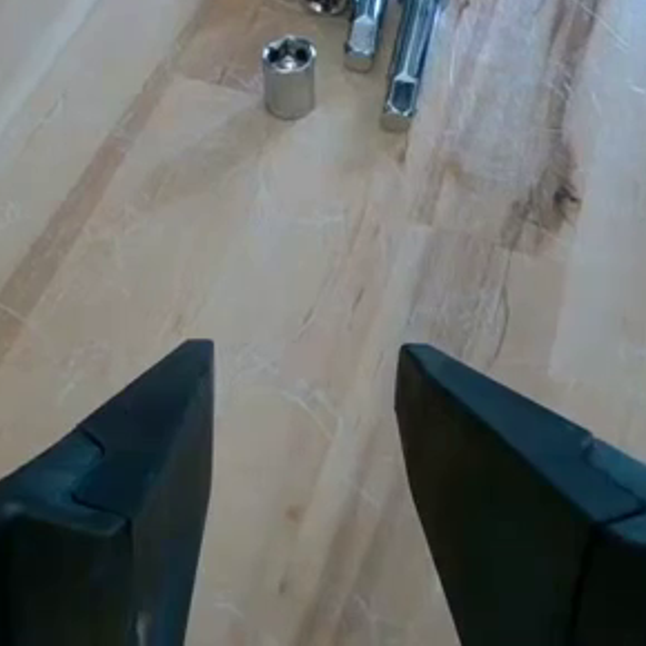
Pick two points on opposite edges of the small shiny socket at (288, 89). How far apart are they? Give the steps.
True size: about 2.5 cm
Edge pixels: (288, 36), (288, 119)
Apparent size = 119 - 36 = 83 px
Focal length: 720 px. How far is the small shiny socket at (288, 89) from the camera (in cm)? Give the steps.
Distance from the camera = focal length * true size / apparent size = 720 * 2.5 / 83 = 21.7 cm
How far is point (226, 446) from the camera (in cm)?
17.7
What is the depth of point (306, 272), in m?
0.200
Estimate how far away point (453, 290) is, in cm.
19.3
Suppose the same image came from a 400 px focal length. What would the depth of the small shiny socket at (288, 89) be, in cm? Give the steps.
Distance from the camera = focal length * true size / apparent size = 400 * 2.5 / 83 = 12.0 cm
